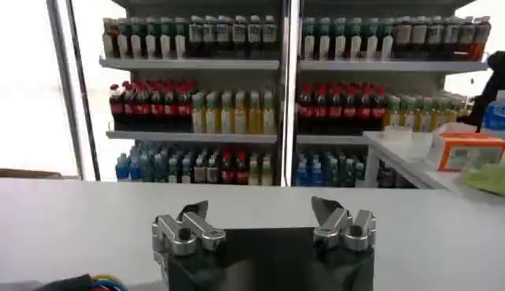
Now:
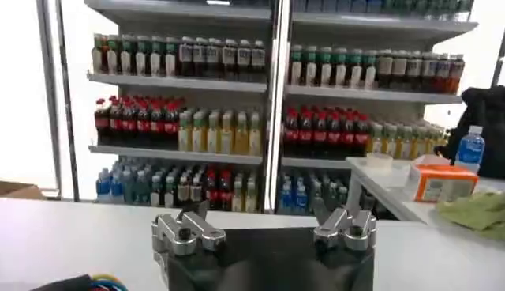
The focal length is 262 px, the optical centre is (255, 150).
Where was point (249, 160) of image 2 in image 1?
[264, 139]
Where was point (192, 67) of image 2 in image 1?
[203, 47]
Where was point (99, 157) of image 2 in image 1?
[117, 143]
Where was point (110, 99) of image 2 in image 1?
[124, 84]
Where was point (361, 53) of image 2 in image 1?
[377, 22]
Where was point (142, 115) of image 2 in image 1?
[155, 99]
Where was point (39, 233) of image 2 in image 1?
[69, 208]
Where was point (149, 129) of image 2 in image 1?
[163, 112]
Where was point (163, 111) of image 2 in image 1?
[176, 93]
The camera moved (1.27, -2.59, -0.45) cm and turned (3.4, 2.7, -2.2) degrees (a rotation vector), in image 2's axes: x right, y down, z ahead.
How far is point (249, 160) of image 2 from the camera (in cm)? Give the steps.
Match in image 1: (264, 139)
Lens distortion: small
Without the rotation = (264, 139) rotated by (-3.4, -2.7, 2.2) degrees = (252, 155)
Disparity in y = 155 − 160 = -5 px, too small to triangulate
Estimated depth ≈ 131.2 cm
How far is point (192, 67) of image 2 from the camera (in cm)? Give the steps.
Match in image 1: (203, 47)
Lens distortion: small
Without the rotation = (203, 47) rotated by (-3.4, -2.7, 2.2) degrees = (195, 62)
Disparity in y = 62 − 67 = -5 px, too small to triangulate
Estimated depth ≈ 129.6 cm
